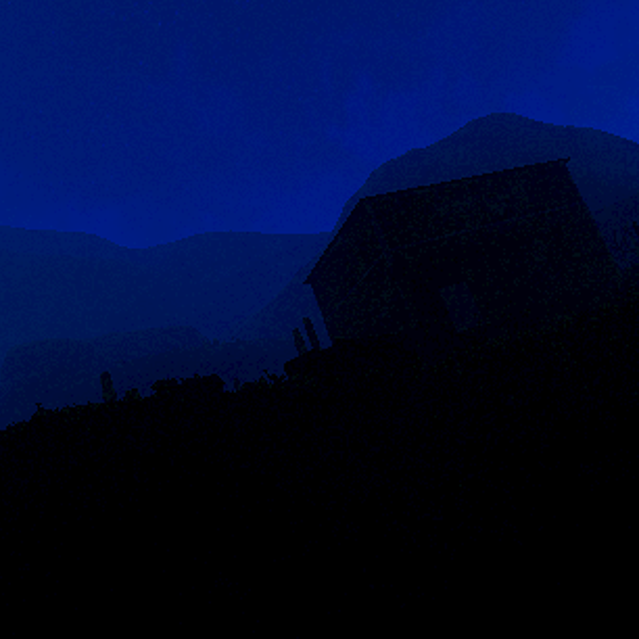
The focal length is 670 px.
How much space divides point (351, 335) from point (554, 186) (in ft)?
35.4

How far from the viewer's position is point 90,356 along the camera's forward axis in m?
64.0

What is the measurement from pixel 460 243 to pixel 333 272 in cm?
627

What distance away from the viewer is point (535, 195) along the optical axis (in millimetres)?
26872

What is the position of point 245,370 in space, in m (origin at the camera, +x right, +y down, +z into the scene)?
(-5.36, 3.69, 53.90)

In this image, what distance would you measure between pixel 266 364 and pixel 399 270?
32842mm

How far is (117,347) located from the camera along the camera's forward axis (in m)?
65.1

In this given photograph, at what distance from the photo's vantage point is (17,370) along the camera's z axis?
6238cm

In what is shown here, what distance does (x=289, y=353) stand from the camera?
189ft

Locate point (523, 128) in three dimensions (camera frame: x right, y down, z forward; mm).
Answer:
(23623, -21984, 73185)

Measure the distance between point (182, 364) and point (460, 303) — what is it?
27.4 m

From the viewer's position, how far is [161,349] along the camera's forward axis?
2710 inches

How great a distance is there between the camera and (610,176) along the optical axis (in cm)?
5511

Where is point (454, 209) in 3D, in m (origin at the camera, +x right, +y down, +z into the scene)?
(5.28, -4.24, 25.48)

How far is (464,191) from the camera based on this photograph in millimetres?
25927

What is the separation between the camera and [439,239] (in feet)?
81.5

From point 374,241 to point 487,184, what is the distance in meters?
5.65
